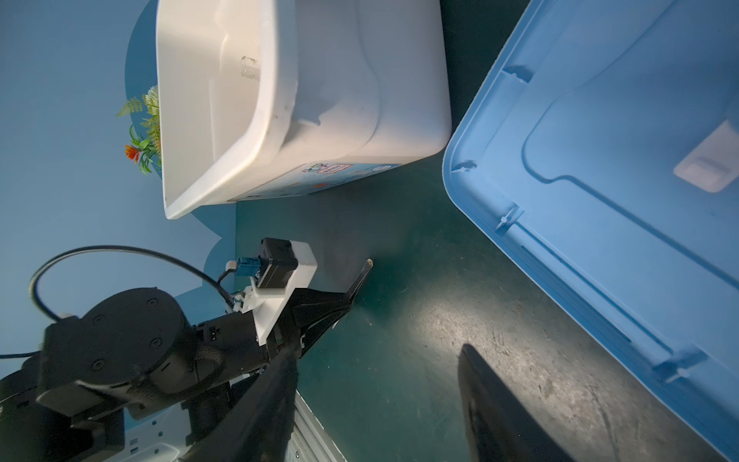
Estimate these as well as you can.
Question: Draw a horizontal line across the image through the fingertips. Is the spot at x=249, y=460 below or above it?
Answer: Below.

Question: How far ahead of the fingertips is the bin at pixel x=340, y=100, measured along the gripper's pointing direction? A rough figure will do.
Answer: ~3 inches.

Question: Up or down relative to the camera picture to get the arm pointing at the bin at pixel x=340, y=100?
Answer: Up.

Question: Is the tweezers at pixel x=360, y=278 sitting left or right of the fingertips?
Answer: Left.

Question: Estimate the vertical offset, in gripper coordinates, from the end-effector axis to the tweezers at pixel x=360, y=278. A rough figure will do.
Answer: Down: 5 inches.

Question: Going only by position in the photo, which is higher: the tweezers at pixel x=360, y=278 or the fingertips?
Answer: The tweezers at pixel x=360, y=278.

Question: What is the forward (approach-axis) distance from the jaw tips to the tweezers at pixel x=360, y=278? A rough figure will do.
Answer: ~7 inches.

